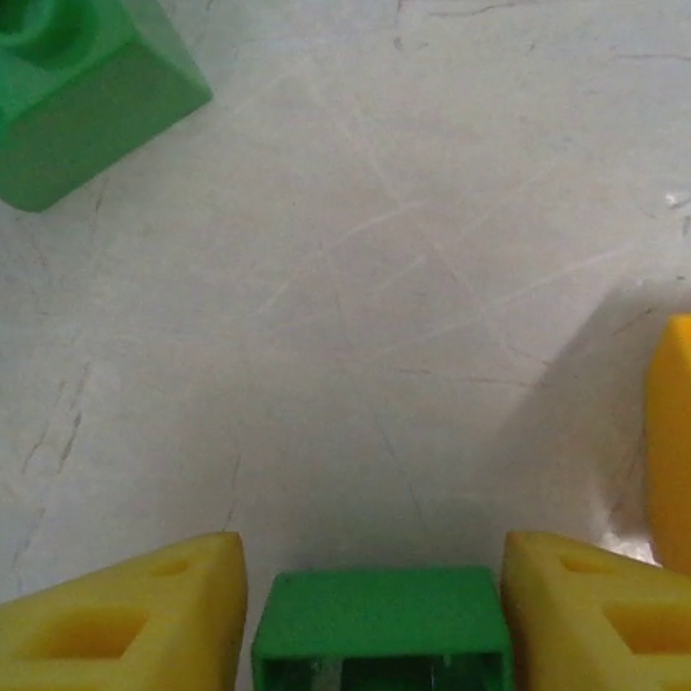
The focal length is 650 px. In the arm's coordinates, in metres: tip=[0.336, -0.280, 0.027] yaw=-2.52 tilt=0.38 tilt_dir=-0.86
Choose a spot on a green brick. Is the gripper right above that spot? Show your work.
Green brick: at (382, 641)
Going straight down, the gripper lands at: (373, 567)
Gap right in the image ≈ 0.001 m
Gap up in the image ≈ -0.002 m
Image right, in the arm's axes = (cos(yaw), sin(yaw)) = (cos(-2.52), sin(-2.52)) = (-0.813, -0.582)
Image up, in the arm's axes = (-sin(yaw), cos(yaw)) = (0.582, -0.813)
Move = gap right · image right + gap up · image up = 0.001 · (-0.813, -0.582) + (-0.002) · (0.582, -0.813) = (-0.002, 0.001) m
Target = tip + move = (0.336, -0.280) + (-0.002, 0.001) = (0.334, -0.279) m
Length of the move = √((-0.002)² + 0.001²) = 0.002 m
Lined up (within 0.02 m)? 0.002 < 0.02, so yes
